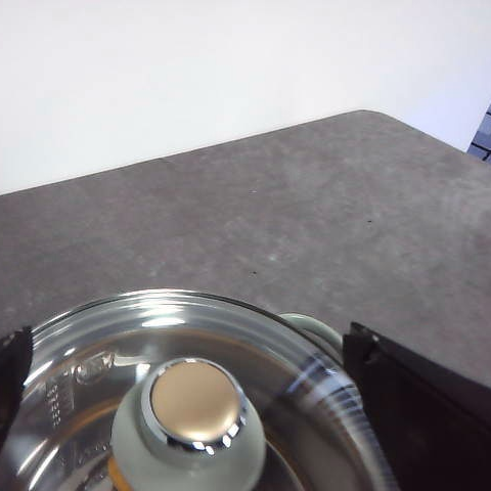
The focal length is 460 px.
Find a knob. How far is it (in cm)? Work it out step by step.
Position in the image: (198, 410)
Opposite edges: (114, 424), (260, 424)
Apparent size = 260 − 114 = 146 px
Physical size ≈ 6.8 cm
Depth = focal length × physical size ÷ apparent size = 460 × 6.8 ÷ 146 = 21.4 cm
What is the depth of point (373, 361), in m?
0.115
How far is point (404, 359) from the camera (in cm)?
10.6
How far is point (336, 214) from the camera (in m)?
0.680
